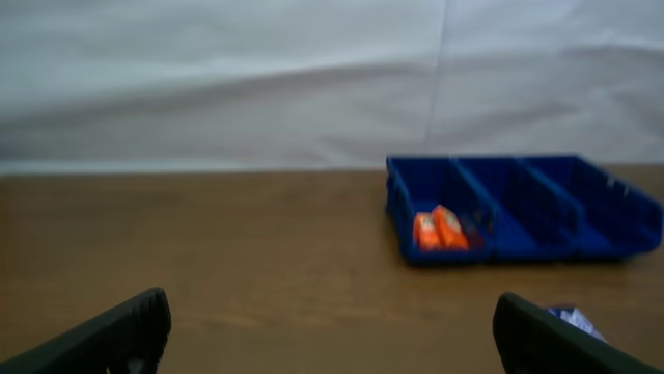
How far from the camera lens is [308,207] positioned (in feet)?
1.718

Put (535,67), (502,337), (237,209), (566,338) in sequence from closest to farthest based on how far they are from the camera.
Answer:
(566,338) → (502,337) → (237,209) → (535,67)

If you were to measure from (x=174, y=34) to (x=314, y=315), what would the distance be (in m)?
0.465

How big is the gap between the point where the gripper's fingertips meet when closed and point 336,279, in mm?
301

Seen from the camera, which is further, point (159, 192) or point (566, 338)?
point (159, 192)

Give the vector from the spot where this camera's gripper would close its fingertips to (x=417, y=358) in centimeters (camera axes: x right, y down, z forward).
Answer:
(8.4, 11.9, 20.7)

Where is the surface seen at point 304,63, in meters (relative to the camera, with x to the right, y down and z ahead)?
(-0.032, -0.200, 0.542)

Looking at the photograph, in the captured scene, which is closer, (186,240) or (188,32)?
(186,240)

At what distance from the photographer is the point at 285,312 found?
34.9 cm

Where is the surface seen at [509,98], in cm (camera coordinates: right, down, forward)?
(32.2, -15.6, 58.1)

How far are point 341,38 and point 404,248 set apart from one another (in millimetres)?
335

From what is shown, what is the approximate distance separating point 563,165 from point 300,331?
459 millimetres

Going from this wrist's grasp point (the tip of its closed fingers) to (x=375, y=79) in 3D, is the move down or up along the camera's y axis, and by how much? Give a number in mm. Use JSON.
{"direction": "up", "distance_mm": 215}

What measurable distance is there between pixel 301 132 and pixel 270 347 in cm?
37.8

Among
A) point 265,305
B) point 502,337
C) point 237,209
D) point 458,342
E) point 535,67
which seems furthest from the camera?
point 535,67

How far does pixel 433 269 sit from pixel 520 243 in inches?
5.33

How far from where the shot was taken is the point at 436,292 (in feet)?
1.224

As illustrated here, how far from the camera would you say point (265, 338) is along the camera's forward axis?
0.321 metres

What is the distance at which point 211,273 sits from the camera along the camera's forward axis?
396mm

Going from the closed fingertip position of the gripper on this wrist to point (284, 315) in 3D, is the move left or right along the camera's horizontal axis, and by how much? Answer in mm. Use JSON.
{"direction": "left", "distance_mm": 41}

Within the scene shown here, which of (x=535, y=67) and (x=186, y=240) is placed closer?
(x=186, y=240)

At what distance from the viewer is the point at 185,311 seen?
348 mm

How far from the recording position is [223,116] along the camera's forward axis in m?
0.582

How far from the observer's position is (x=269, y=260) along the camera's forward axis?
16.40 inches

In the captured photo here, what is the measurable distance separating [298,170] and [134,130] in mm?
296

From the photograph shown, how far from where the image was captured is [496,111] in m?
0.592

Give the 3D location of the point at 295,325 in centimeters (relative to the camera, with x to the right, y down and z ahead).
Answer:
(-2.9, 13.7, 33.3)
